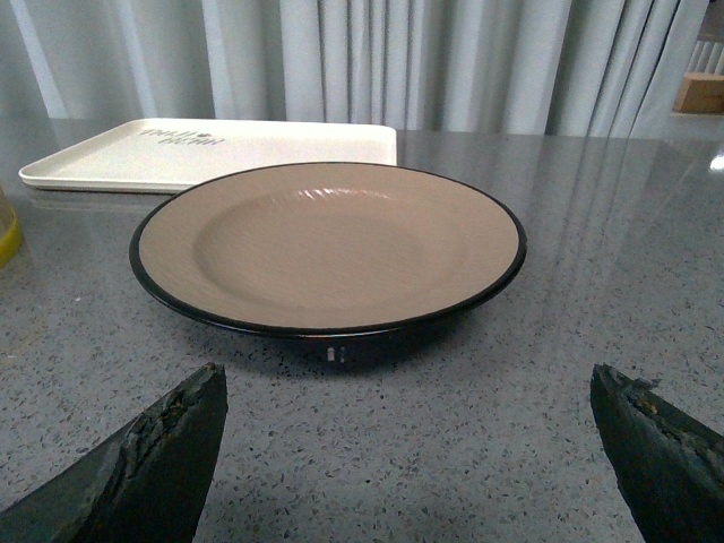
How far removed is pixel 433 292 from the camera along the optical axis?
22.7 cm

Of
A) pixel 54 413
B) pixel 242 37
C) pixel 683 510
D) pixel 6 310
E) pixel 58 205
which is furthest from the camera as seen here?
pixel 242 37

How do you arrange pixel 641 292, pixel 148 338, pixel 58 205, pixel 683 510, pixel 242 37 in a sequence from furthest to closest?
pixel 242 37
pixel 58 205
pixel 641 292
pixel 148 338
pixel 683 510

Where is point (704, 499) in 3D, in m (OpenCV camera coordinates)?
(0.054, 0.035, 0.070)

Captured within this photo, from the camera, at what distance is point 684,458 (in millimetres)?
74

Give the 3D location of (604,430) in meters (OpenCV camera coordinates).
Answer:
(0.051, 0.033, 0.095)

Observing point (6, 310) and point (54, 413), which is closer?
point (54, 413)

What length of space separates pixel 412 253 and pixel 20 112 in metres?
0.782

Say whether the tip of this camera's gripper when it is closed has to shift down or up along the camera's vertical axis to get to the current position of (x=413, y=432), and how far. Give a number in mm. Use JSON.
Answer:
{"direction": "down", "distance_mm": 45}

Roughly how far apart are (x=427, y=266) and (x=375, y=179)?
0.100 m

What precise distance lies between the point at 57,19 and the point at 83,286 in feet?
1.932

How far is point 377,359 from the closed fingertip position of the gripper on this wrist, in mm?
137

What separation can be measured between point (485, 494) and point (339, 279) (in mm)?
147

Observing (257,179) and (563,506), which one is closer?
(563,506)

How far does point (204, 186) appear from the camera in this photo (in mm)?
314

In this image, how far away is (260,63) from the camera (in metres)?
0.675

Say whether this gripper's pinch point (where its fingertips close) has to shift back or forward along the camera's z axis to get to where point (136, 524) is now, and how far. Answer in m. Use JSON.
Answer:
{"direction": "back", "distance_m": 0.032}

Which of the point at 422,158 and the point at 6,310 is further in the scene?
the point at 422,158

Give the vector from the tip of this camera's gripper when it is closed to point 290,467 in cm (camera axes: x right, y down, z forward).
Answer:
(-3.7, 5.4, 8.0)

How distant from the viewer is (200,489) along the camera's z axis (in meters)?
0.088

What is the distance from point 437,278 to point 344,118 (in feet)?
1.652

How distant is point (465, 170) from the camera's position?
52.6 cm

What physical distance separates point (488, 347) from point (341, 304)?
8.5cm

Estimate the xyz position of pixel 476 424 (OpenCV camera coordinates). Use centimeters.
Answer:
(5.1, 6.6, 20.0)

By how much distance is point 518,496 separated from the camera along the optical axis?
0.171 m

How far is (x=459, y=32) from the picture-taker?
0.632 m

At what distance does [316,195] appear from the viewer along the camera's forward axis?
0.348m
